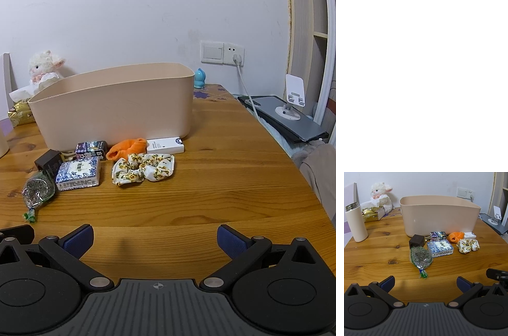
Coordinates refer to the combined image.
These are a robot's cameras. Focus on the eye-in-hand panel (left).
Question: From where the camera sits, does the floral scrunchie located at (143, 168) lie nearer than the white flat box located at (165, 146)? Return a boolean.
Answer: true

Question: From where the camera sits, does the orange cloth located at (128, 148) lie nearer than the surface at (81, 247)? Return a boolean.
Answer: false

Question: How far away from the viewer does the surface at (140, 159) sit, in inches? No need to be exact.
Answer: 10 in

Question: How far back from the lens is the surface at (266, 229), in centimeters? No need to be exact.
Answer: 19 cm

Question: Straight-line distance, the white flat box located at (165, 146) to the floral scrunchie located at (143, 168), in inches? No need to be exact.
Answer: 3 in

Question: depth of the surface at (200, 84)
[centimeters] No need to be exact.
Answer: 62 cm

